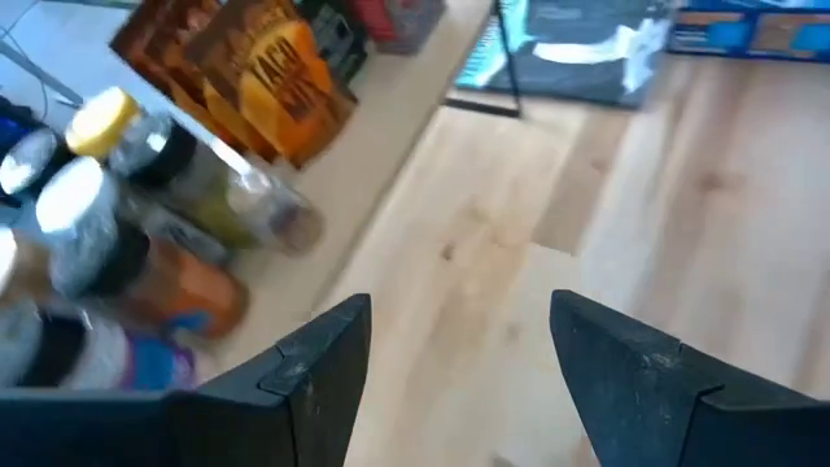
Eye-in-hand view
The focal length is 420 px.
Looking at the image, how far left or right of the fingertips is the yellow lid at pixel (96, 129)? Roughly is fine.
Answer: 8 in left.
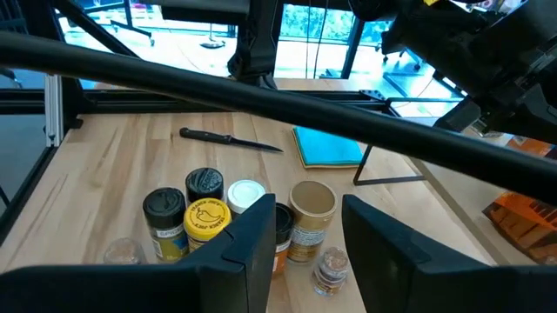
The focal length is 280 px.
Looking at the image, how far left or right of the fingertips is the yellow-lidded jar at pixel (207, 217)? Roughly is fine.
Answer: 4 in left.
